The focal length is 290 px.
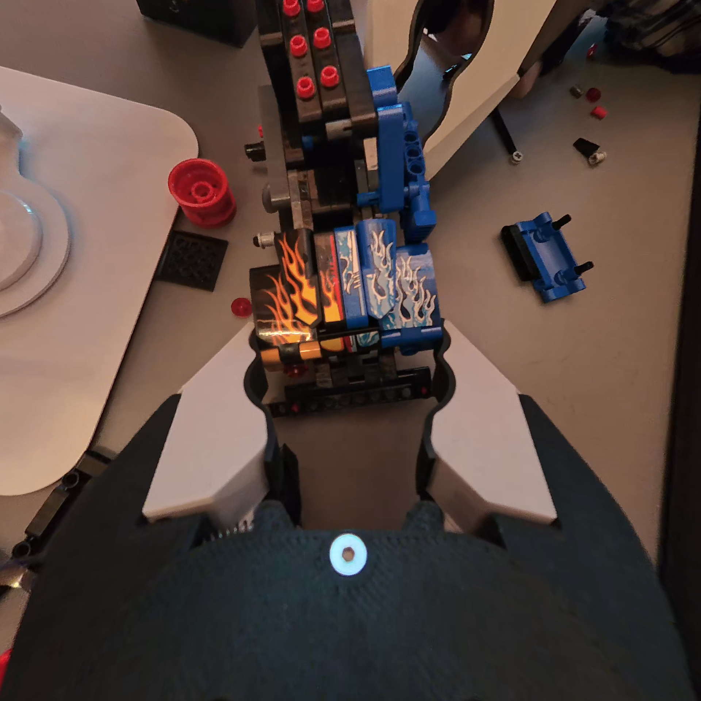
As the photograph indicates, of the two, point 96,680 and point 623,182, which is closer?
point 96,680

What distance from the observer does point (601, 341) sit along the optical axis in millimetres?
192

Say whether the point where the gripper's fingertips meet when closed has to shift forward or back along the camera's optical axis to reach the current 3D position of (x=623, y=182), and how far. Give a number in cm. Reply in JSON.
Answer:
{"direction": "forward", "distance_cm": 7.0}

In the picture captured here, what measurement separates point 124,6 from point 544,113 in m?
0.309

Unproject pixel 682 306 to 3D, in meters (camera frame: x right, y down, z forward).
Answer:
(0.231, -0.031, 0.205)

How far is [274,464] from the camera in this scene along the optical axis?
0.072m

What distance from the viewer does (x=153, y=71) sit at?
193mm

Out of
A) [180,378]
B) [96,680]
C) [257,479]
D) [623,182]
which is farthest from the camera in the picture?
[623,182]

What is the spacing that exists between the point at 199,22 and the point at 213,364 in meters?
0.249

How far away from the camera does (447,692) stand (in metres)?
0.037

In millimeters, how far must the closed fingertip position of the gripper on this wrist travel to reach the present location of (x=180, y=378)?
97

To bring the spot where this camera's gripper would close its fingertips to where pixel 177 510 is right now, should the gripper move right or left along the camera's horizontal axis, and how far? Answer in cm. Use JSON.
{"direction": "left", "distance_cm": 3.5}

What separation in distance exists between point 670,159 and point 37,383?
0.449 m

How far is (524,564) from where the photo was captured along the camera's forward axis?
0.051m

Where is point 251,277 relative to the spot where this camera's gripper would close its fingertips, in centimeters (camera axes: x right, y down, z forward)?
(-3.9, -1.3, -3.7)

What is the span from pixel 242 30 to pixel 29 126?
0.146 m

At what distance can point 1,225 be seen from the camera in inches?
5.95

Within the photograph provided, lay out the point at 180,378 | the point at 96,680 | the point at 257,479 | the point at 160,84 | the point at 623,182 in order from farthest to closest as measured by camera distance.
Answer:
the point at 623,182
the point at 160,84
the point at 180,378
the point at 257,479
the point at 96,680

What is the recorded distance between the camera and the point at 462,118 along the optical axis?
131 mm

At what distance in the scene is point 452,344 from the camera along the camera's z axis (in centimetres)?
11.1

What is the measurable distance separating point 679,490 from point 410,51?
0.268 meters

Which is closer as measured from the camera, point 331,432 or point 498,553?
point 498,553

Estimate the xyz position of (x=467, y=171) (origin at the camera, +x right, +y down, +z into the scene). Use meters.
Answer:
(0.082, -0.126, 0.207)

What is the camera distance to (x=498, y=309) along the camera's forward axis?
188 millimetres

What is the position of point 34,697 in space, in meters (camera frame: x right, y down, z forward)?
(-0.042, 0.046, 0.039)

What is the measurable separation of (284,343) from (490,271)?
15.1 cm
